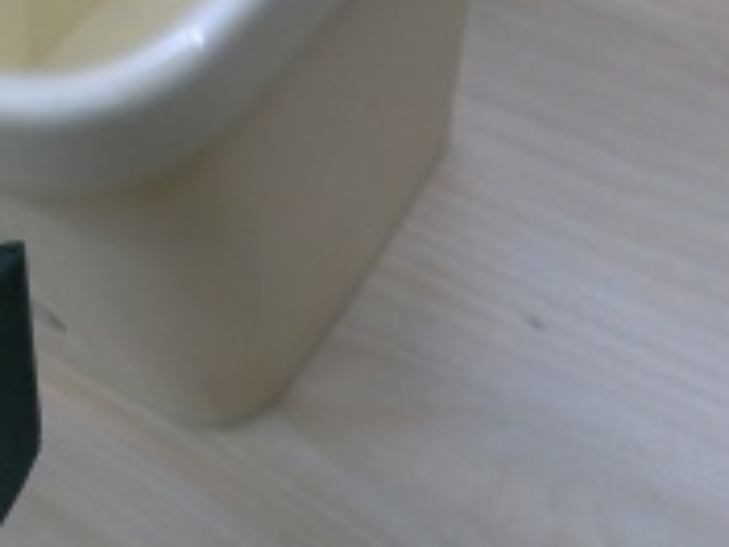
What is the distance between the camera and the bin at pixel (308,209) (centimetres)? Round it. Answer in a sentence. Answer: The camera is separated from the bin at pixel (308,209) by 20 cm.
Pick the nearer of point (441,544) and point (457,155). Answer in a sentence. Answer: When point (441,544) and point (457,155) are compared by distance to the camera, the closer is point (441,544).
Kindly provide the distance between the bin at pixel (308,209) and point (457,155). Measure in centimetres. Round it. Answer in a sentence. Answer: The vector from the bin at pixel (308,209) to point (457,155) has a length of 10 cm.
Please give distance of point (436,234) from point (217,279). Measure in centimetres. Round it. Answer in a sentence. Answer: The direct distance between point (436,234) and point (217,279) works out to 11 cm.
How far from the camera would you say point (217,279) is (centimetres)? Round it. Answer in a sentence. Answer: Point (217,279) appears at a camera distance of 18 cm.
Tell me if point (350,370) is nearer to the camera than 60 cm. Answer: Yes.
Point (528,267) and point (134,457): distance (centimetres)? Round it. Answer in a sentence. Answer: Going straight from point (528,267) to point (134,457) covers 12 cm.
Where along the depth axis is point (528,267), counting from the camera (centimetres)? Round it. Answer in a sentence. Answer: Point (528,267) is at a depth of 27 cm.
